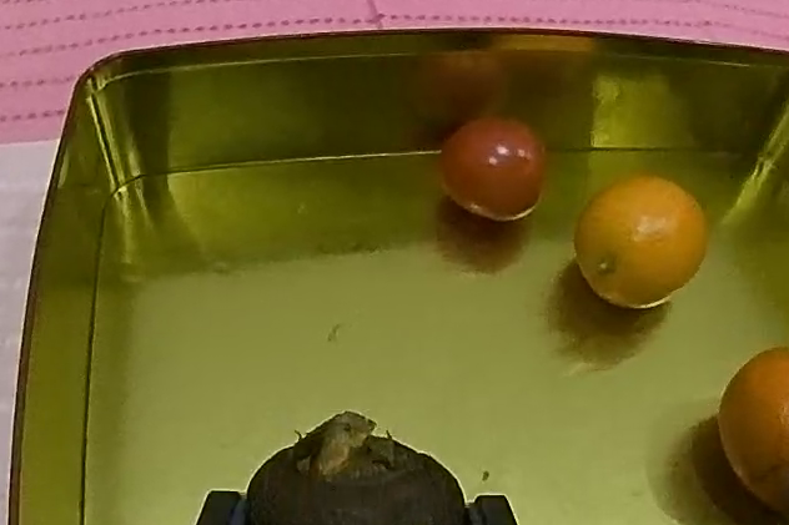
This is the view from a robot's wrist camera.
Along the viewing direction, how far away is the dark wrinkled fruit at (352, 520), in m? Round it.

Somewhere near 0.10 m.

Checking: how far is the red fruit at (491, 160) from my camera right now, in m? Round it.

About 0.21 m.

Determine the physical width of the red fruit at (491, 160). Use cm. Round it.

It measures about 3 cm.

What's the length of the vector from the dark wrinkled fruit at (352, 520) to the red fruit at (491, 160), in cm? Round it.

~13 cm

